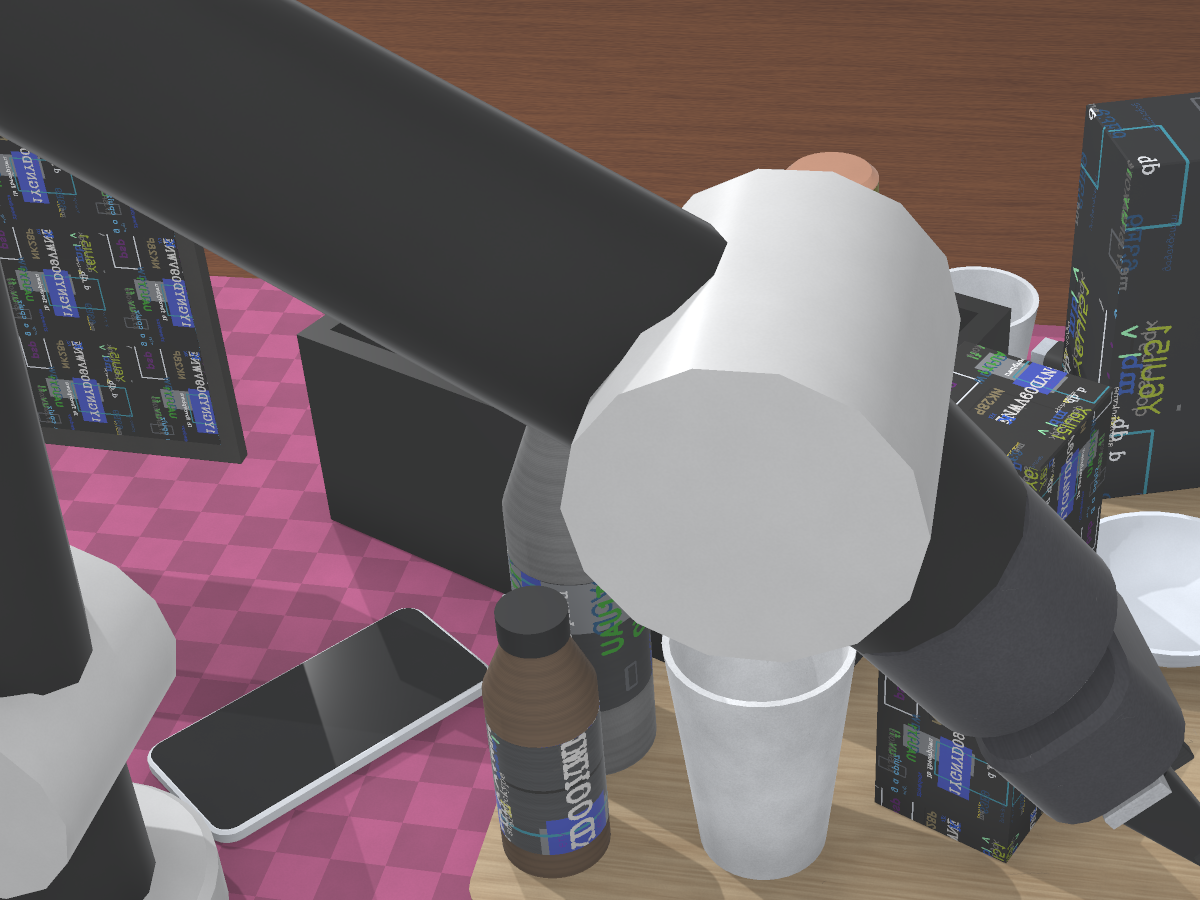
**Find the true width of the bottle at [545, 738].**
4.7 centimeters.

**I need the length of the phone.**
15.4 centimeters.

**Please tell me the depth of the cup at [760, 753] as seen from the camera.**
76.5 centimeters.

**Which is the far one, the phone or the bottle at [545, 738]?**
The phone.

